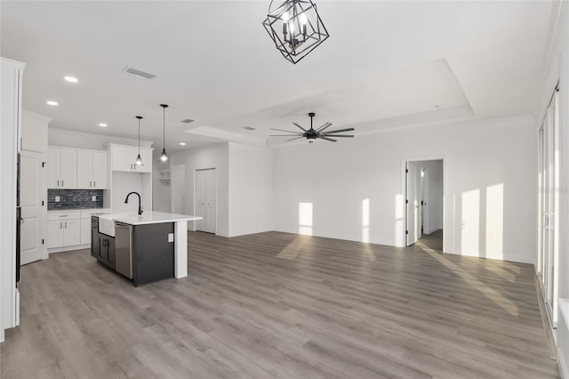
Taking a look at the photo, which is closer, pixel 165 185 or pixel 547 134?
pixel 547 134

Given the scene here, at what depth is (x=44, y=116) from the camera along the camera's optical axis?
17.3ft

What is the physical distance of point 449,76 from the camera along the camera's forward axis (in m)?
3.98

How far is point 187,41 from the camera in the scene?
8.90 feet

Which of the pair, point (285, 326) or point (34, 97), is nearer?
point (285, 326)

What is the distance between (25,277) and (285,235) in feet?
18.7

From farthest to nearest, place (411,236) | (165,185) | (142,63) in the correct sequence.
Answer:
(165,185)
(411,236)
(142,63)

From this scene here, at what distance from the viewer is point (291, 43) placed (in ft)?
4.59

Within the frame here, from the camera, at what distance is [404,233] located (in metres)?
6.55

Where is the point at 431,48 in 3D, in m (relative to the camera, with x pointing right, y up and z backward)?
(1.46, 1.40, -2.77)

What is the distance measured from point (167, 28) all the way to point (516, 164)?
242 inches

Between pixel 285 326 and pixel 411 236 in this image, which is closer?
pixel 285 326

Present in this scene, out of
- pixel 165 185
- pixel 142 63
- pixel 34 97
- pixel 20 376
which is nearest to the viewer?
pixel 20 376

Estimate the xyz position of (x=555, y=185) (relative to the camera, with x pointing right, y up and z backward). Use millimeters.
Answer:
(2834, 42, -2912)

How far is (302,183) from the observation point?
8.48 metres

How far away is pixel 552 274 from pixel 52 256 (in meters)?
7.97

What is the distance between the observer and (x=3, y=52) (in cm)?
295

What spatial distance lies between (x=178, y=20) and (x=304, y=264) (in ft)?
13.4

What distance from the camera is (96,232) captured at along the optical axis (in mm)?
5141

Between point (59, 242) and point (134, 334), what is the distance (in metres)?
4.71

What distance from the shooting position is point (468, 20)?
232 cm

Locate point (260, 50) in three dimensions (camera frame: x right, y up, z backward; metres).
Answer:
(-0.24, 1.44, -2.88)

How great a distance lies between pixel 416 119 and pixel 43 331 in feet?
22.2
